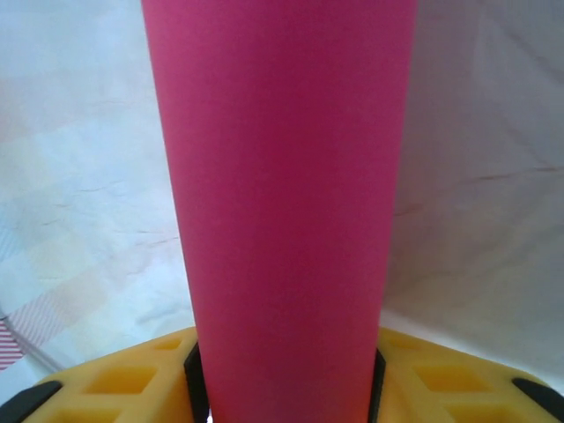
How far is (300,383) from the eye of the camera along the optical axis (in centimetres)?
6.7

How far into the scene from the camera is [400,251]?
0.295 feet

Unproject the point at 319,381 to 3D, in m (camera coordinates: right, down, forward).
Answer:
(0.008, 0.033, 0.067)

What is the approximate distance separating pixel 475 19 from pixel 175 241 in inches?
5.09

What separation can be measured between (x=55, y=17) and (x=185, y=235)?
12.3cm

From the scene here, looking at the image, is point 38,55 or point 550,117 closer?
point 550,117

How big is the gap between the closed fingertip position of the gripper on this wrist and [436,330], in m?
0.04

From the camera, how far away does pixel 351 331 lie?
6.4 centimetres

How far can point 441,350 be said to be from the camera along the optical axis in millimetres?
73

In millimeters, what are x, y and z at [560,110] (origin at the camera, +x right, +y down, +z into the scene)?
(49, -18, 60)

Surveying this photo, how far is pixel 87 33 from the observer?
123 mm

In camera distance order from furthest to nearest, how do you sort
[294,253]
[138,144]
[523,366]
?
[138,144] → [523,366] → [294,253]

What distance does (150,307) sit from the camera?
0.20 m

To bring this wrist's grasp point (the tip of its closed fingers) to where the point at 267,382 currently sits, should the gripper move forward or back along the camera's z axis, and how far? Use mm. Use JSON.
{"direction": "back", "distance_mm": 26}

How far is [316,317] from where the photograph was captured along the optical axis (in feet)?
0.20

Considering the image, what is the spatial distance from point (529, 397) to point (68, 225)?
0.23 m

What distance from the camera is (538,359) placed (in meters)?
0.08

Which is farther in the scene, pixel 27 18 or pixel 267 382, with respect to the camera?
pixel 27 18

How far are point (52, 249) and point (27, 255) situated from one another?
0.07 metres

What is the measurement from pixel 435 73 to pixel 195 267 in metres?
0.06

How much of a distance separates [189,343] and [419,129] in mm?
69

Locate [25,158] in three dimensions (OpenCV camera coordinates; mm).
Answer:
(-153, -33, 207)

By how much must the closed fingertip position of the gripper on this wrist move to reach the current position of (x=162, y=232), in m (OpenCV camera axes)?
(-0.053, -0.027, 0.060)

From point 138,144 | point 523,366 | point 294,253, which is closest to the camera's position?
point 294,253

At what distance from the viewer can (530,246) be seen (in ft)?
0.24

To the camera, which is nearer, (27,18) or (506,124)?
(506,124)

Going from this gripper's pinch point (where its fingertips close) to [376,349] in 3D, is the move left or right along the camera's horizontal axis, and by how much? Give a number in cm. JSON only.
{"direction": "right", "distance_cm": 2.0}
